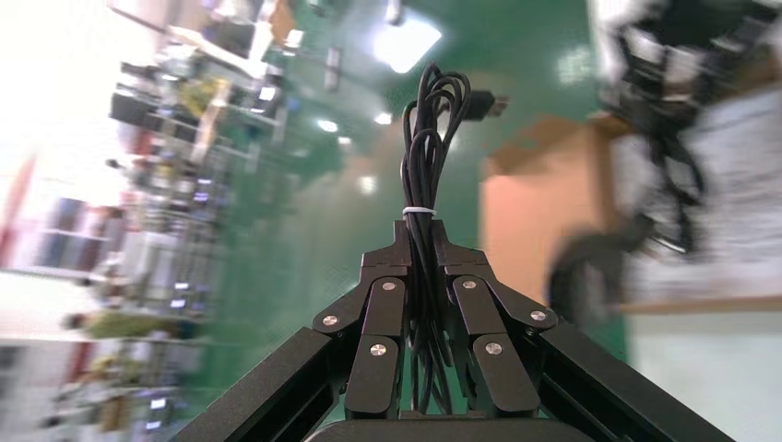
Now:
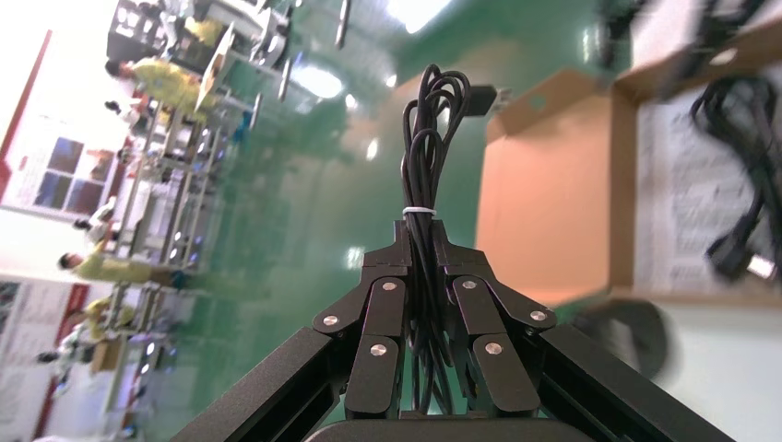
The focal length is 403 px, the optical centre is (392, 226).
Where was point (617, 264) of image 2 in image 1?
[610, 281]
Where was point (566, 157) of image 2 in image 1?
[554, 189]
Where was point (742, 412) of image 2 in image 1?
[734, 405]
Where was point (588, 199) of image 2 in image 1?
[578, 225]
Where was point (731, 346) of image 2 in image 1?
[717, 346]
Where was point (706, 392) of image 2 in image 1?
[701, 390]
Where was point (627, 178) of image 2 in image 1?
[610, 203]
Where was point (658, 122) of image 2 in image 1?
[631, 152]
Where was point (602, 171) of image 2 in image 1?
[587, 200]
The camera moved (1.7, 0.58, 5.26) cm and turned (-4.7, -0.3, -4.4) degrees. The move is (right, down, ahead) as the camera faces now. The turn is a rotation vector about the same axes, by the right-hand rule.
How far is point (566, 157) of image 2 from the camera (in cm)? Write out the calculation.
Same point in image 1: (554, 189)
Lens distortion: small
Without the rotation = (554, 189) rotated by (4.7, 0.3, 4.4) degrees = (562, 168)
Shift in y = 168 − 157 = 11 px
Pixels from centre = 168 − 226 = -58 px
Depth = (focal length × move down − pixels from centre × move ahead) ÷ shift = (403 × 0.58 − (-58) × 5.26) ÷ 11 = (233.74 − (-305.08)) ÷ 11 = 538.82 ÷ 11 = 49.0 cm
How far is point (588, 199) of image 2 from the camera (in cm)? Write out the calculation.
Same point in image 1: (578, 225)
Lens distortion: small
Without the rotation = (578, 225) rotated by (4.7, 0.3, 4.4) degrees = (582, 206)
Shift in y = 206 − 199 = 7 px, too small to triangulate
Estimated depth ≈ 44.8 cm
